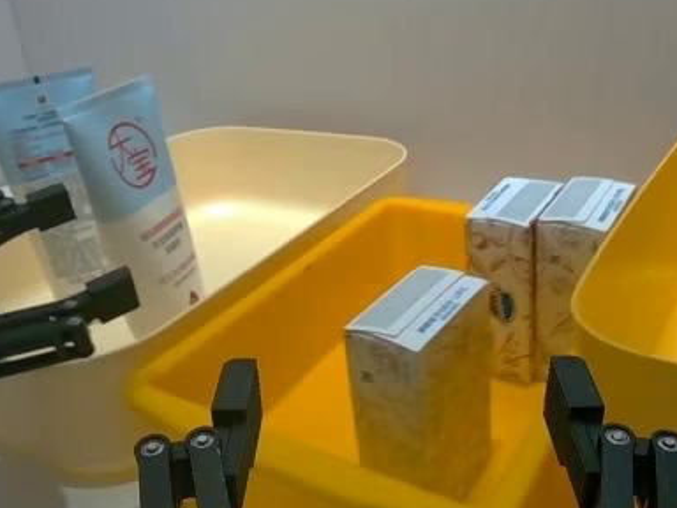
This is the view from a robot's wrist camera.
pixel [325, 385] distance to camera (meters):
0.407
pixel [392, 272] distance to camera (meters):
0.483
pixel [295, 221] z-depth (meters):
0.641
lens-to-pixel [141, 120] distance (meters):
0.402
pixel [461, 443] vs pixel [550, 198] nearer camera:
pixel [461, 443]
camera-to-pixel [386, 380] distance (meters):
0.270
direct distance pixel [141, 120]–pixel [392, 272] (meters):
0.193
